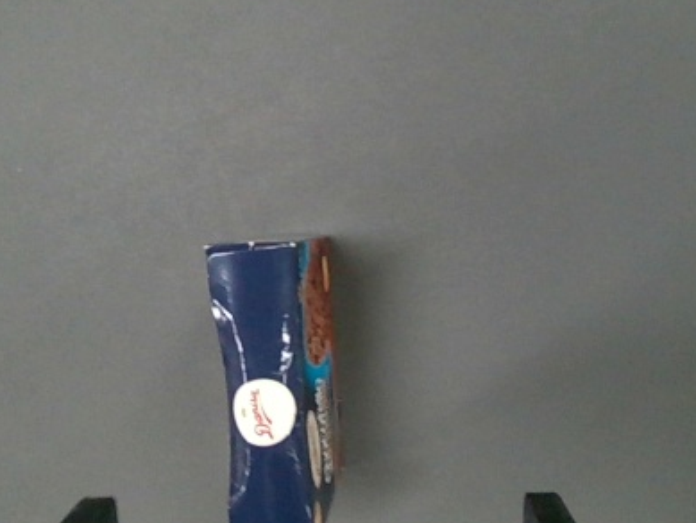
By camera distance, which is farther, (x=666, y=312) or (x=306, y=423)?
(x=666, y=312)

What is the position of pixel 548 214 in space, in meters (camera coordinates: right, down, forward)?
(0.112, -0.026, 0.385)

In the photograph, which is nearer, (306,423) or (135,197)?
(306,423)

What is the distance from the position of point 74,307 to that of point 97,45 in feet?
0.502

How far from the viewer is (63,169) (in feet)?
1.343

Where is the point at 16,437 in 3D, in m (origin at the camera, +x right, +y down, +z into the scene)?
(-0.208, 0.111, 0.438)

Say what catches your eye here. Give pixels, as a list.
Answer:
- box [269,400]

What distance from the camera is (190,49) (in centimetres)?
39.2

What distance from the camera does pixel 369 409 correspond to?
411 millimetres

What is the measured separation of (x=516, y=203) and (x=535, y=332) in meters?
0.075

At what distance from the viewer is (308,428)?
0.978 ft

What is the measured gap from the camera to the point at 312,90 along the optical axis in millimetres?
388

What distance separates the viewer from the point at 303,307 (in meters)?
0.302

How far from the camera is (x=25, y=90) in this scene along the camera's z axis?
0.407 metres

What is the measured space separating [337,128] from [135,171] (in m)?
0.120

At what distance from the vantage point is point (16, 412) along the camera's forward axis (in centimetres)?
43.6

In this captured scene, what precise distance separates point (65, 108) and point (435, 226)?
0.224m
